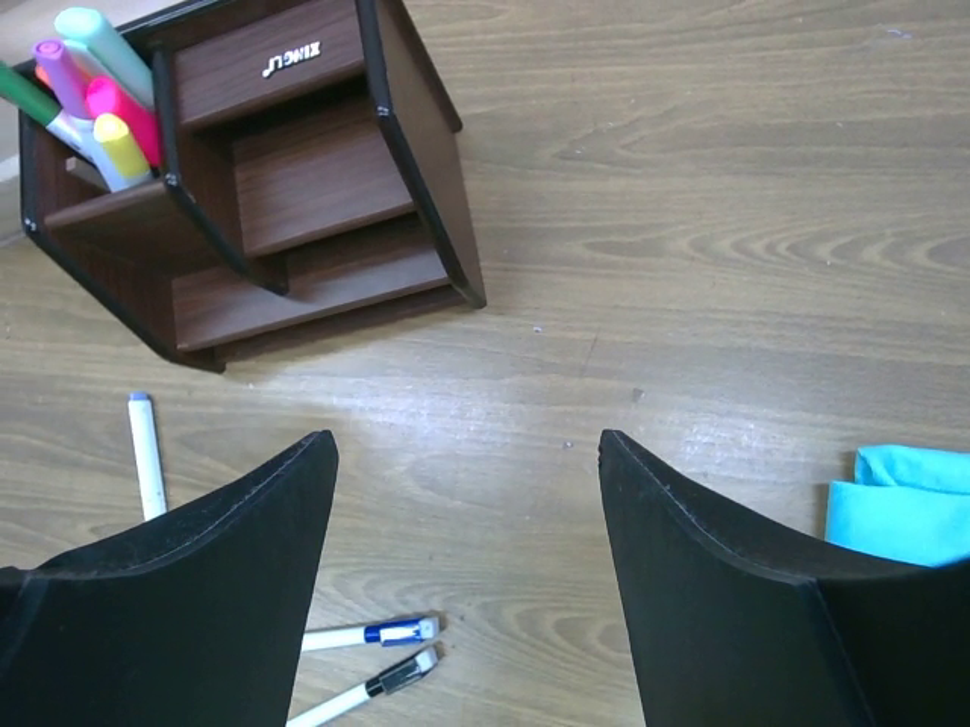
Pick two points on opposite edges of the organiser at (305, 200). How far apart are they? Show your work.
Actual size ≈ 23.9 cm
Edge pixels: (24, 230), (460, 123)
Size in pixels = sqrt((460 - 24)^2 + (230 - 123)^2) = 449 px
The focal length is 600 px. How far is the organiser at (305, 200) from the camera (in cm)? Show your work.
Depth = focal length * actual size / size in pixels = 600 * 23.9 / 449 = 31.9 cm
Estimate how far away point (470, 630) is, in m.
0.318
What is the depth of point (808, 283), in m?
0.314
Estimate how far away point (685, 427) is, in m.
0.314
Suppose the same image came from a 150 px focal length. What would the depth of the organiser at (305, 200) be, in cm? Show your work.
Depth = focal length * actual size / size in pixels = 150 * 23.9 / 449 = 8.0 cm
